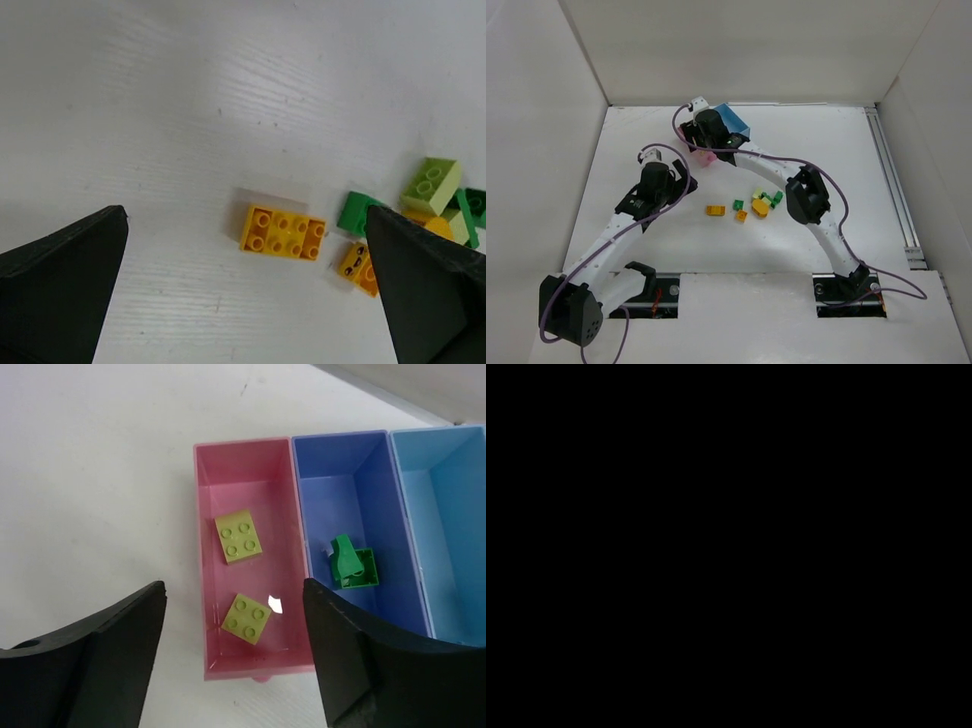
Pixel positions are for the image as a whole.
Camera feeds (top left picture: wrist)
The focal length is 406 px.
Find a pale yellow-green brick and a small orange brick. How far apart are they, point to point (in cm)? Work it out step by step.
Pale yellow-green brick: at (432, 185), depth ≈ 34.0 cm
Small orange brick: at (357, 267), depth ≈ 31.6 cm
Offset in the image plane ≈ 9.4 cm
Depth offset = 34.0 − 31.6 = 2.4 cm
Total distance = √(offset in the image plane² + depth offset²) = √(9.4² + 2.4²) = 9.7 cm
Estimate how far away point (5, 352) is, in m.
0.081
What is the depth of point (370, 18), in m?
0.314
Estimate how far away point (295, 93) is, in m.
0.290
